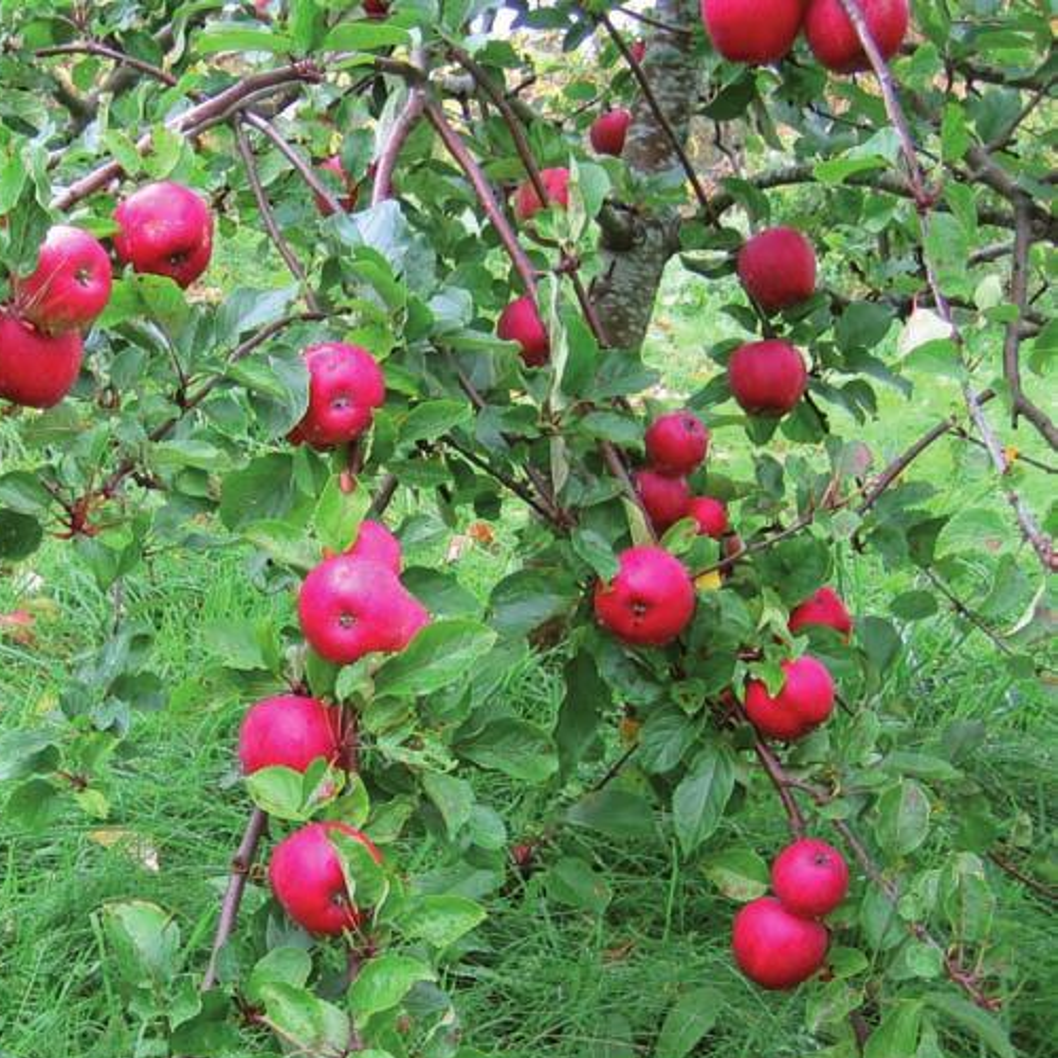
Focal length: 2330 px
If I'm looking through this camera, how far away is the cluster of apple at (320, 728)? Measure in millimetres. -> The cluster of apple at (320, 728) sits 1332mm from the camera.
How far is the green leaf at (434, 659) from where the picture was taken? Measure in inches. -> The green leaf at (434, 659) has a depth from the camera of 51in.
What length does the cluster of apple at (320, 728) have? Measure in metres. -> At its longest, the cluster of apple at (320, 728) measures roughly 0.23m.
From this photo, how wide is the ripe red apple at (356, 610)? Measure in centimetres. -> The width of the ripe red apple at (356, 610) is 7cm.
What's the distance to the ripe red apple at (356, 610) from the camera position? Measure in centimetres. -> Measured from the camera, the ripe red apple at (356, 610) is 129cm away.
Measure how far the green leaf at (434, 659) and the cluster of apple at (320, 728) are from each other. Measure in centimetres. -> The distance of the green leaf at (434, 659) from the cluster of apple at (320, 728) is about 8cm.
